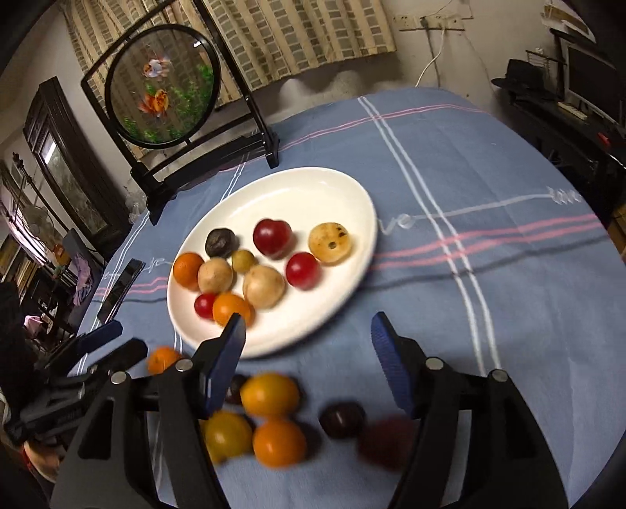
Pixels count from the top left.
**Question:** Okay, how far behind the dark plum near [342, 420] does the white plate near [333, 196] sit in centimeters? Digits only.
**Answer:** 15.1

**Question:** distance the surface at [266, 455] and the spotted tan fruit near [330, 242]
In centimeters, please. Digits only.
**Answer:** 17.7

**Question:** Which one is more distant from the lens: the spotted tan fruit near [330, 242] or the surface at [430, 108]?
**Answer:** surface at [430, 108]

